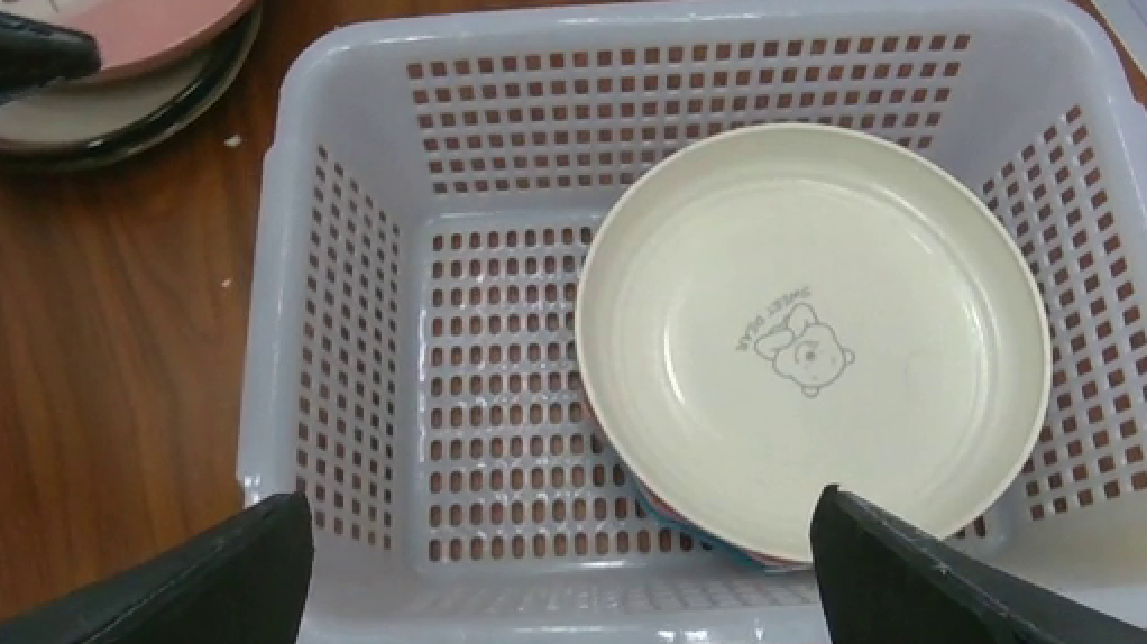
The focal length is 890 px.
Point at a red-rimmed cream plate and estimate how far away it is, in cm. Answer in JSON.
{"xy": [806, 313], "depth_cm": 39.2}
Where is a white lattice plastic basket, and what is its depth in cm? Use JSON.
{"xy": [447, 164], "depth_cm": 43.0}
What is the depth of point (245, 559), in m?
0.12
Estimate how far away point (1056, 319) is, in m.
0.37
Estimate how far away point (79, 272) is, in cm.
46.1
